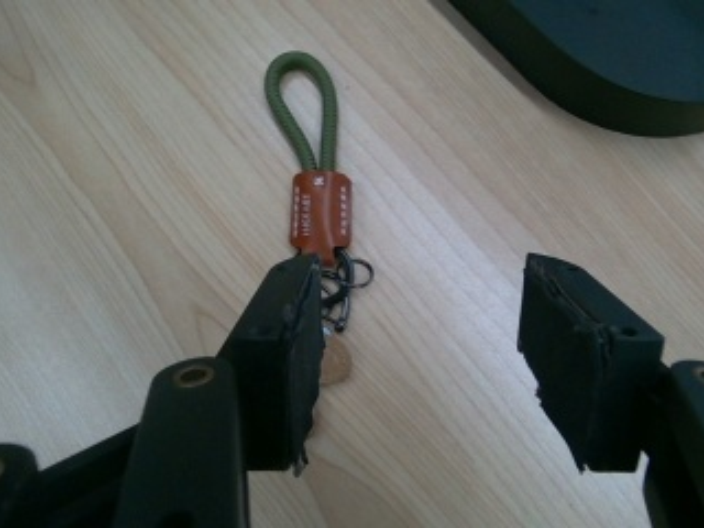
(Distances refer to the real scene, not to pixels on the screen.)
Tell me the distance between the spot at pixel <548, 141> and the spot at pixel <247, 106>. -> About 14.1 cm
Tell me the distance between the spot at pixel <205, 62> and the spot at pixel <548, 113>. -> About 16.5 cm
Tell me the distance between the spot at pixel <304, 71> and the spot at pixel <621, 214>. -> About 16.0 cm
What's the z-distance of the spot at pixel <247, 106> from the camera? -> About 22.8 cm
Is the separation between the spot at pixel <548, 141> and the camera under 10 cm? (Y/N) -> N
